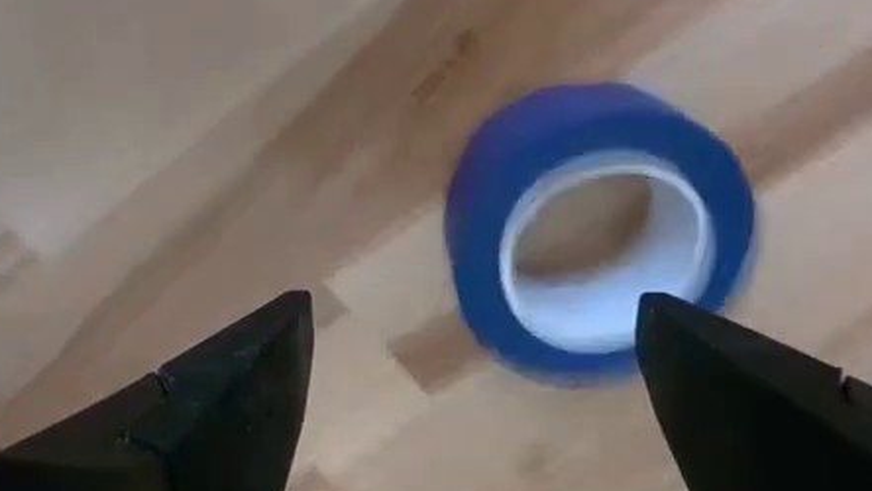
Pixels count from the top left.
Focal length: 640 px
Sideways, where's the purple tape @ (601, 230) compared to the fingertips? A rough figure will do. Tell me briefly.
=> 34 mm right to line up with the purple tape @ (601, 230).
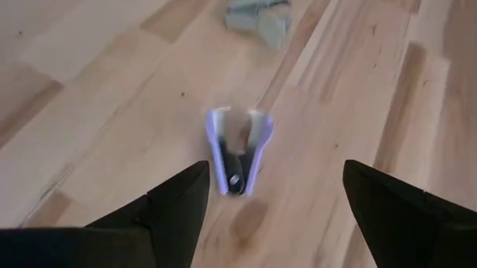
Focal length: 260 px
Sideways, where's the purple staple remover @ (234, 173) compared to the fingertips? A rough figure will do. Reply in plain English.
=> 25 mm left to line up with the purple staple remover @ (234, 173).
